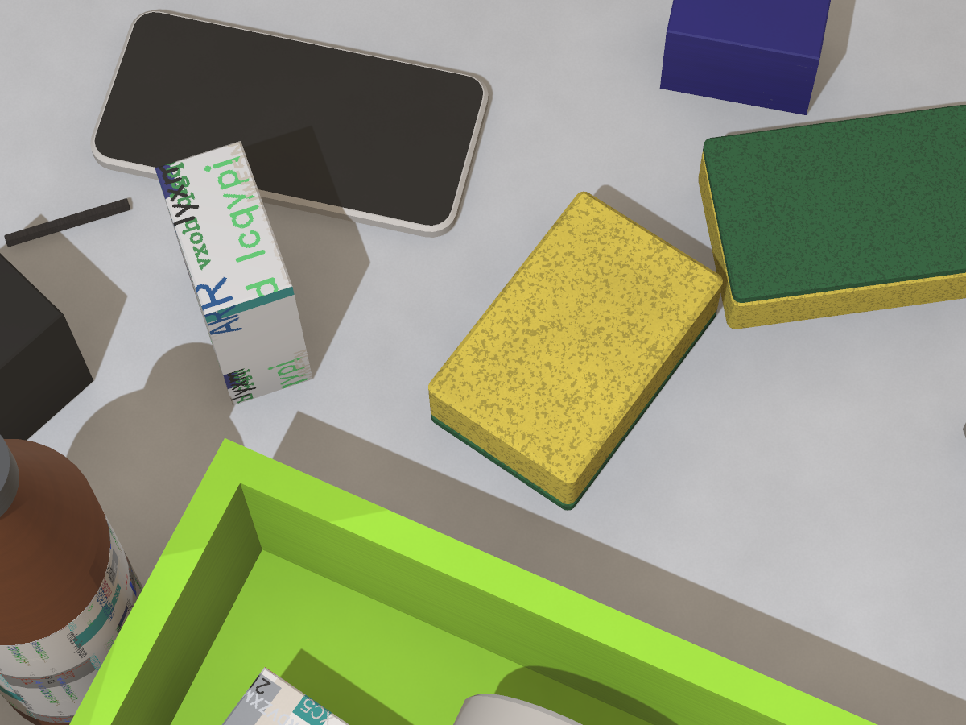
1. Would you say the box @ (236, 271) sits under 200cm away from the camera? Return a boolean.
true
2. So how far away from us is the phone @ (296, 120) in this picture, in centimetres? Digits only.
89.0
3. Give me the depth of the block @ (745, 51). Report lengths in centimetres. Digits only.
86.3
